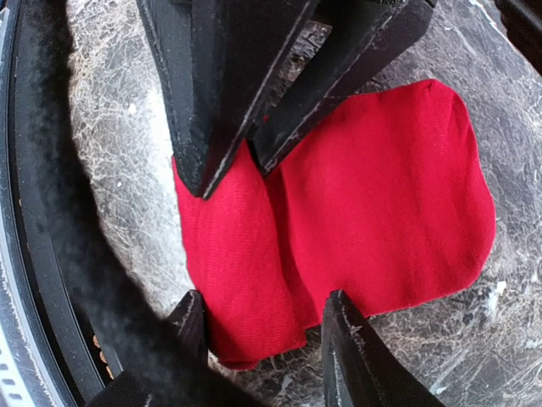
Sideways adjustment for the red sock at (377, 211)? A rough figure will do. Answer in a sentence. With respect to the gripper tips, the lateral displacement of the red sock at (377, 211) is 4cm to the right.
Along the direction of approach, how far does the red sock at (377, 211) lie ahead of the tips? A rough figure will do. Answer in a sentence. Projected onto the approach axis, the distance from the fingertips to the red sock at (377, 211) comes to 3cm.
